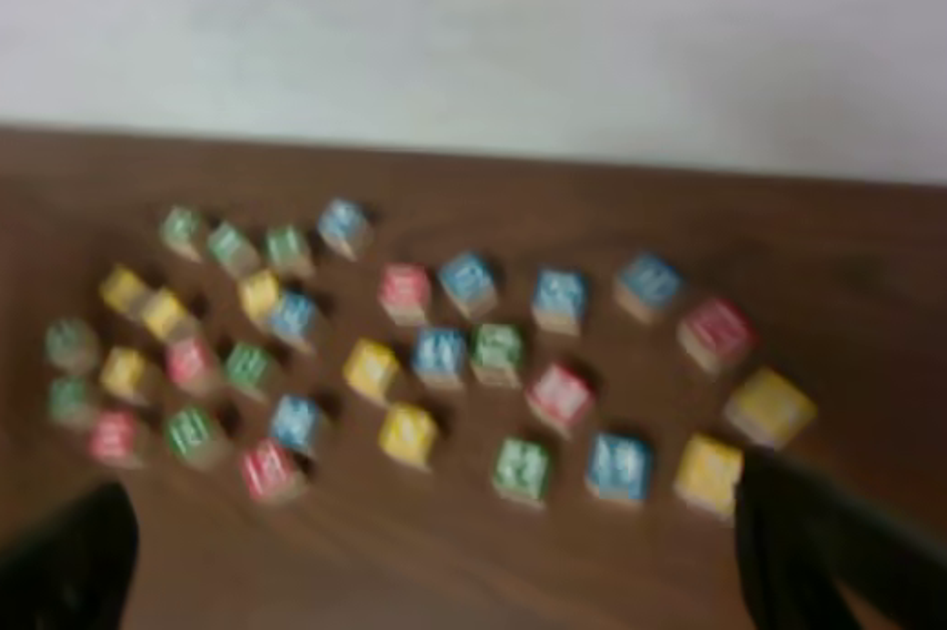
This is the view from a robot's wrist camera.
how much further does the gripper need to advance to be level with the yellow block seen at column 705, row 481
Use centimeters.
Around 19.5 cm.
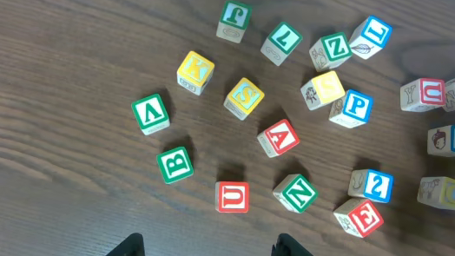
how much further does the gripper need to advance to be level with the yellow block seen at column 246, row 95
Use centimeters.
Around 22.0 cm.
